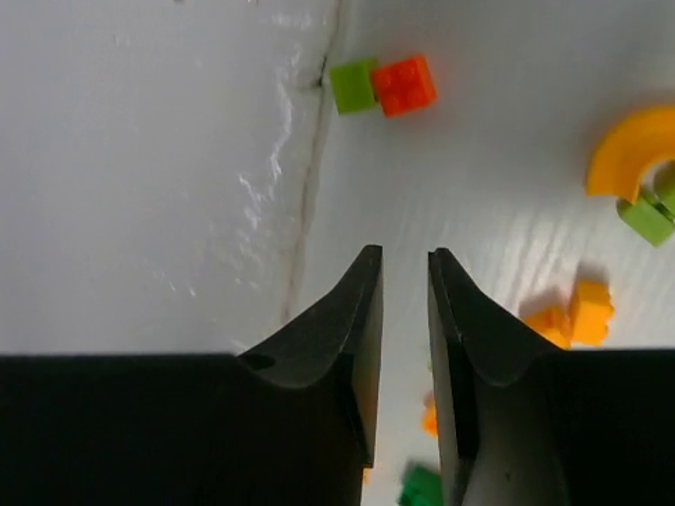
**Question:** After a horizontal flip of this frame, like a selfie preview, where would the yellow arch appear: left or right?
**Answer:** left

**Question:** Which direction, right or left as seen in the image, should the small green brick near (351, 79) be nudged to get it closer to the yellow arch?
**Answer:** right

